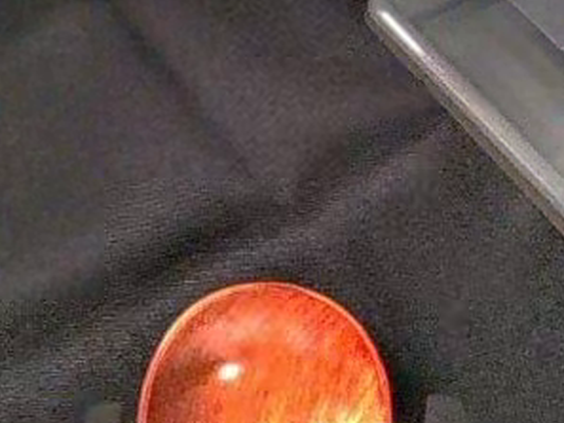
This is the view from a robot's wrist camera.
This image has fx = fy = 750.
Q1. nearer the camera? the point at (x=244, y=112) or the point at (x=90, y=315)
A. the point at (x=244, y=112) B. the point at (x=90, y=315)
A1. B

Q2. dist the point at (x=299, y=74) to the point at (x=447, y=245)?
A. 7.8cm B. 2.6cm C. 4.5cm D. 13.7cm
A2. A

Q3. From this vantage point, how far off is the point at (x=555, y=91)?
A. 53.5cm B. 25.8cm C. 229.7cm D. 110.8cm
A3. B

Q4. How far would I have to move to get from the point at (x=551, y=99) to the point at (x=555, y=91) in a straight line, in centimeters?
A4. 0.4cm

Q5. Distance of the point at (x=90, y=315) relative to the point at (x=559, y=209)?
A. 3.2cm B. 6.8cm C. 14.4cm
A5. C

